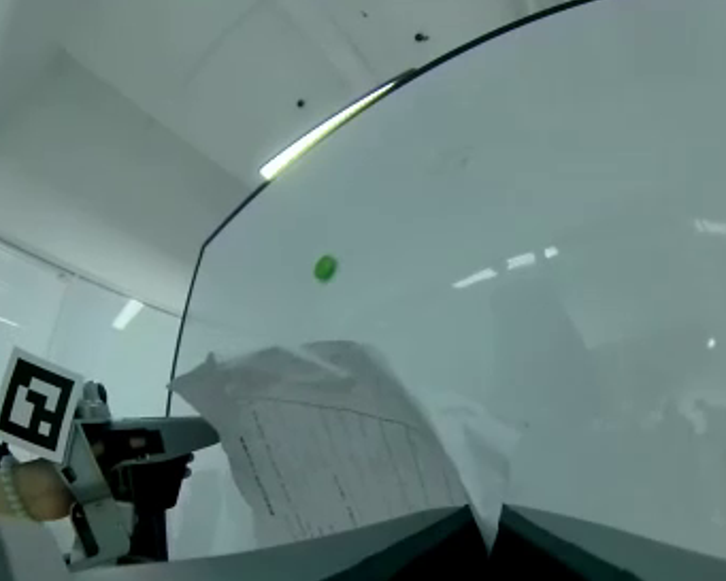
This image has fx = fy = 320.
Measure how much further back the surface at x=245, y=333 is relative to the surface at x=546, y=377.
0.33 m
Find the depth of the surface at x=290, y=90.
2.51 m
Let me know the depth of the surface at x=196, y=218.
3.12 m
